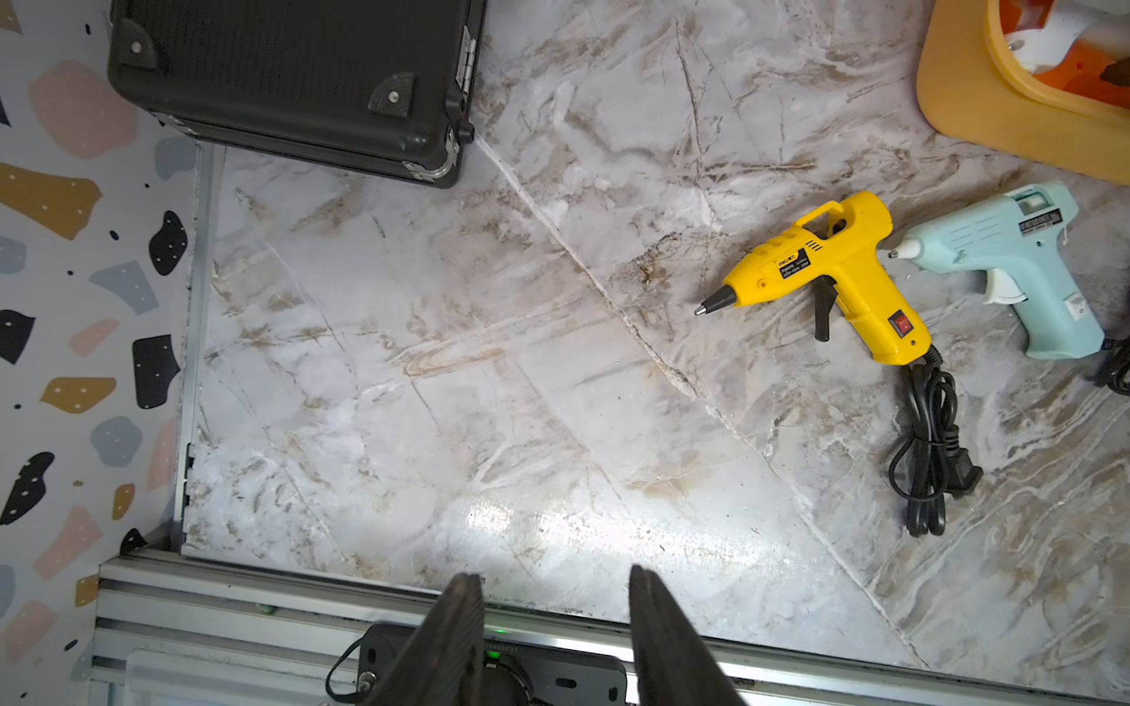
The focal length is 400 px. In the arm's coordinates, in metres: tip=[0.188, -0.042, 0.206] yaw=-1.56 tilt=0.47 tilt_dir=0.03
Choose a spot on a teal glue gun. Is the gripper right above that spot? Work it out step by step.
Teal glue gun: at (998, 236)
Where the gripper would land: (561, 439)
Gap right in the image ≈ 0.280 m
Gap up in the image ≈ 0.128 m
Image right, in the arm's axes = (cos(yaw), sin(yaw)) = (cos(-1.56), sin(-1.56)) = (0.011, -1.000)
Image up, in the arm's axes = (-sin(yaw), cos(yaw)) = (1.000, 0.011)
Move = gap right · image right + gap up · image up = 0.280 · (0.011, -1.000) + 0.128 · (1.000, 0.011) = (0.131, -0.279) m
Target = tip + move = (0.188, -0.042) + (0.131, -0.279) = (0.319, -0.321) m
Length of the move = √(0.131² + (-0.279)²) = 0.308 m
Lined up (within 0.02 m)? 0.308 ≥ 0.02, so no
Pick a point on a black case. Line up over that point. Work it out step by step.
Black case: at (331, 82)
Where the gripper would land: (561, 439)
Gap right in the image ≈ -0.135 m
Gap up in the image ≈ 0.208 m
Image right, in the arm's axes = (cos(yaw), sin(yaw)) = (cos(-1.56), sin(-1.56)) = (0.011, -1.000)
Image up, in the arm's axes = (-sin(yaw), cos(yaw)) = (1.000, 0.011)
Move = gap right · image right + gap up · image up = -0.135 · (0.011, -1.000) + 0.208 · (1.000, 0.011) = (0.207, 0.137) m
Target = tip + move = (0.188, -0.042) + (0.207, 0.137) = (0.395, 0.095) m
Length of the move = √(0.207² + 0.137²) = 0.248 m
Already lined up (within 0.02 m)? 0.248 ≥ 0.02, so no
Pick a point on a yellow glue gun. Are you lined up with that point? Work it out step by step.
Yellow glue gun: at (833, 260)
Where the gripper would land: (561, 439)
Gap right in the image ≈ 0.179 m
Gap up in the image ≈ 0.115 m
Image right, in the arm's axes = (cos(yaw), sin(yaw)) = (cos(-1.56), sin(-1.56)) = (0.011, -1.000)
Image up, in the arm's axes = (-sin(yaw), cos(yaw)) = (1.000, 0.011)
Move = gap right · image right + gap up · image up = 0.179 · (0.011, -1.000) + 0.115 · (1.000, 0.011) = (0.117, -0.178) m
Target = tip + move = (0.188, -0.042) + (0.117, -0.178) = (0.305, -0.220) m
Length of the move = √(0.117² + (-0.178)²) = 0.213 m
Lined up (within 0.02 m)? 0.213 ≥ 0.02, so no
